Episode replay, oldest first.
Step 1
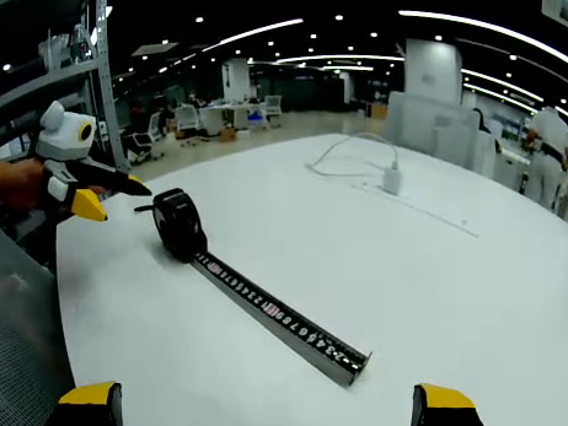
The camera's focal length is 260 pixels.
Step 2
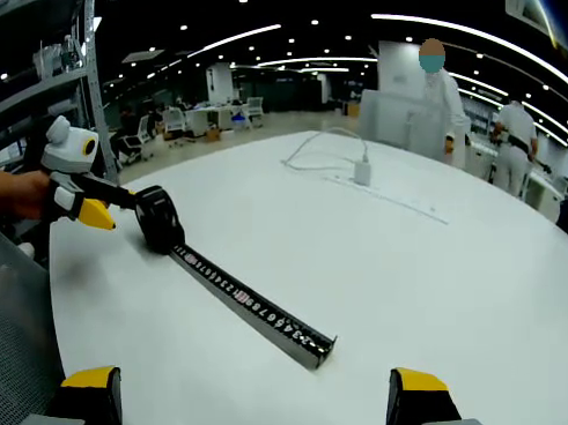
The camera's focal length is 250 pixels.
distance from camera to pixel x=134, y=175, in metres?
About 2.77m

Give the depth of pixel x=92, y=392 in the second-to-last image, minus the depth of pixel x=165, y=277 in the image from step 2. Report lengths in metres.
-0.19m

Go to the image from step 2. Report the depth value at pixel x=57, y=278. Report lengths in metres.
About 0.24m

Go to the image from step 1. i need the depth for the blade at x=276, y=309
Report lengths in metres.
About 0.23m

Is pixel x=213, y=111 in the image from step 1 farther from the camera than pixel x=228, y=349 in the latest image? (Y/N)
Y

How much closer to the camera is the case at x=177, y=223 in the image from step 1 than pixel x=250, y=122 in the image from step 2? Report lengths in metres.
4.32m

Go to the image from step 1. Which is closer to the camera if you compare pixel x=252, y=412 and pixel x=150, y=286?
Pixel x=252, y=412

